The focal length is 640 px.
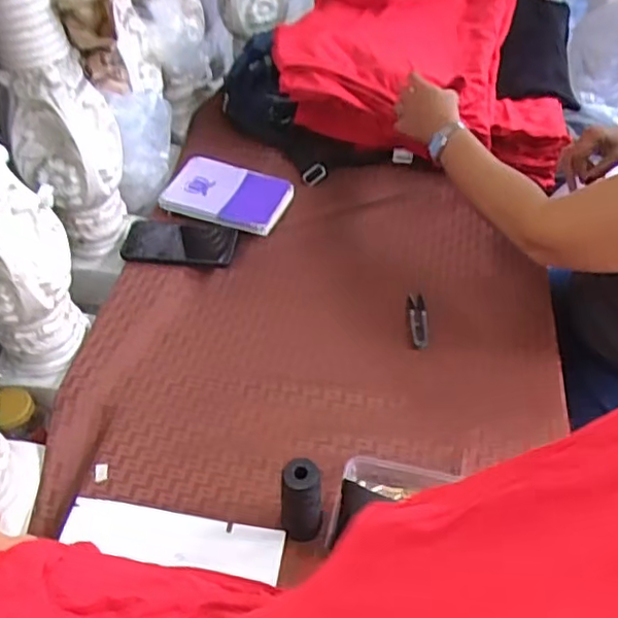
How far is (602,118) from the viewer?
127.6 cm

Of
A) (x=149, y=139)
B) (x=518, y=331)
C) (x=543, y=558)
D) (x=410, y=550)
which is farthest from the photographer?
(x=149, y=139)

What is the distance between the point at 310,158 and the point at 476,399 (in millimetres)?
553

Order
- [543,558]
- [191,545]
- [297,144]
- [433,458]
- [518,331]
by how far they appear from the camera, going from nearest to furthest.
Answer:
[543,558], [191,545], [433,458], [518,331], [297,144]

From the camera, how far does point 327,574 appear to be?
388 millimetres

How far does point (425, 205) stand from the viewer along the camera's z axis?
101.0cm

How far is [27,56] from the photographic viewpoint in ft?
2.442

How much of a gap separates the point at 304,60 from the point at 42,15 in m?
0.412

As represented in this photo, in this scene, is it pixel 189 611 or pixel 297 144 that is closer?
pixel 189 611

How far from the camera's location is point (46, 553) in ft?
1.719

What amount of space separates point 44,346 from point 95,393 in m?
0.088

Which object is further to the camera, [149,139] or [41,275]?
[149,139]

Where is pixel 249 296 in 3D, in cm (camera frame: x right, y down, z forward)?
(-8.4, -1.8, 90.2)

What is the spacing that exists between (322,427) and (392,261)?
0.309 m

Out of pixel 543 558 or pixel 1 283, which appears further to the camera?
pixel 1 283

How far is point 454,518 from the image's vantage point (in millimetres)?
372

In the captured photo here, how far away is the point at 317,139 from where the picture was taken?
42.91 inches

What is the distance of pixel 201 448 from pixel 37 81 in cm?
47.8

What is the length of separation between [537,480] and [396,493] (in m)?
0.375

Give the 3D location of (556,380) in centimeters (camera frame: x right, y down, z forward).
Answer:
(31.6, 9.1, 81.3)

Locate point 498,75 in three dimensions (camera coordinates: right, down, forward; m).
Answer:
(0.342, -0.422, 1.153)

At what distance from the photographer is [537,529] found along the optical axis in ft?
1.118

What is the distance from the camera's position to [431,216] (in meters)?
0.999
